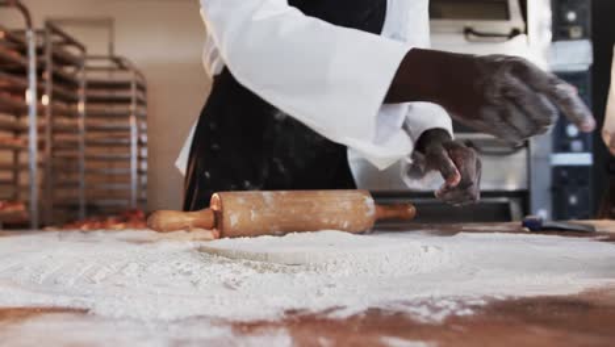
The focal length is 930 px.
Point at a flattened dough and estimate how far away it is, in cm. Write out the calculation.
Position in the image: (323, 250)
Endpoints: (203, 247), (442, 255)
Size in the image = √((442 − 203)² + (255 − 247)²) = 239 px
True size ≈ 29.9 cm
Distance = focal length × true size / size in the image = 930 × 29.9 / 239 = 116.3 cm
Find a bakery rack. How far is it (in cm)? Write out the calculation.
Position in the image: (63, 124)
Endpoints: (53, 21), (66, 221)
Size in the image = √((66 − 53)² + (221 − 21)²) = 200 px
True size ≈ 104.1 cm
Distance = focal length × true size / size in the image = 930 × 104.1 / 200 = 484.1 cm
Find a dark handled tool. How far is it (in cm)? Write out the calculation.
Position in the image: (555, 226)
Endpoints: (522, 224), (594, 229)
Size in the image = √((594 − 522)² + (229 − 224)²) = 72 px
True size ≈ 12.3 cm
Distance = focal length × true size / size in the image = 930 × 12.3 / 72 = 158.9 cm
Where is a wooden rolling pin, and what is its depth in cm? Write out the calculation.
Position in the image: (281, 214)
Endpoints: (147, 220), (413, 207)
Size in the image = √((413 − 147)² + (220 − 207)²) = 266 px
True size ≈ 40.7 cm
Distance = focal length × true size / size in the image = 930 × 40.7 / 266 = 142.3 cm
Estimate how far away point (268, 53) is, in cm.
127.6
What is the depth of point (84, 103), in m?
4.957
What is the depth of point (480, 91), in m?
1.110
